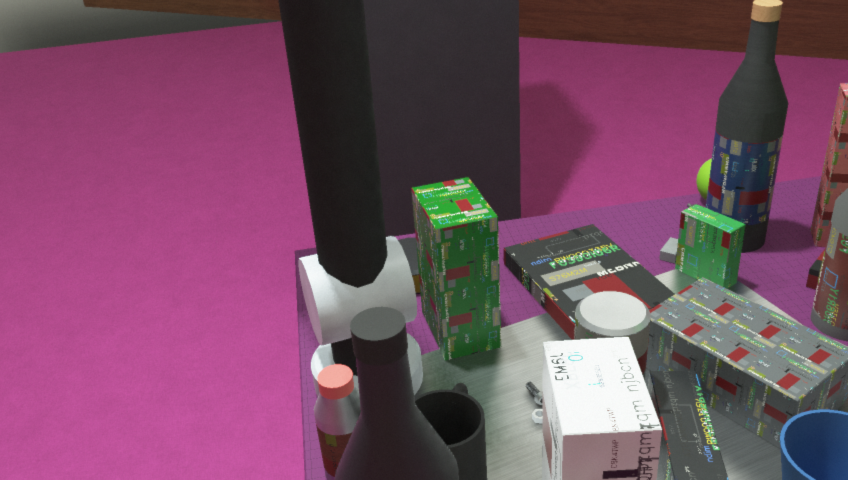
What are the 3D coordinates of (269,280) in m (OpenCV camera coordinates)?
(-0.472, 0.124, 2.496)

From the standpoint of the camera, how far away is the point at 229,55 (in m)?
4.451

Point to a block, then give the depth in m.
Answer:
[669,251], 1.005 m

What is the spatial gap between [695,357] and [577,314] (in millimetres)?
138

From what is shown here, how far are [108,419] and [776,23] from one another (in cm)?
174.7

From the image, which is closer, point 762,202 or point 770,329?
point 770,329

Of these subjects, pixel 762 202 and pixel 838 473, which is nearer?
pixel 838 473

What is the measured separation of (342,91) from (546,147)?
2.588 meters

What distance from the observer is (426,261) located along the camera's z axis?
86.8 centimetres

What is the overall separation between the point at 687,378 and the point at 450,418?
0.763 ft

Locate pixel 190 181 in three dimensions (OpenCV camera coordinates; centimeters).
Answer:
(-89.5, -22.4, 313.1)

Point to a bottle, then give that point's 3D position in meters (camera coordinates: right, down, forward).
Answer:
[750,131], at (0.374, -0.124, 0.937)

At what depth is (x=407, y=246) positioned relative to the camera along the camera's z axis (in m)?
1.021

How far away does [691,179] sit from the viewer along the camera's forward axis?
2.863 m

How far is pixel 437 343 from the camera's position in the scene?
2.950ft

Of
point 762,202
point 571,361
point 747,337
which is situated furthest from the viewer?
point 762,202

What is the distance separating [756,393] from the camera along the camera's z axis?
736 millimetres

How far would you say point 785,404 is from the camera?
2.343 ft

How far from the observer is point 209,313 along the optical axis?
2.368 meters
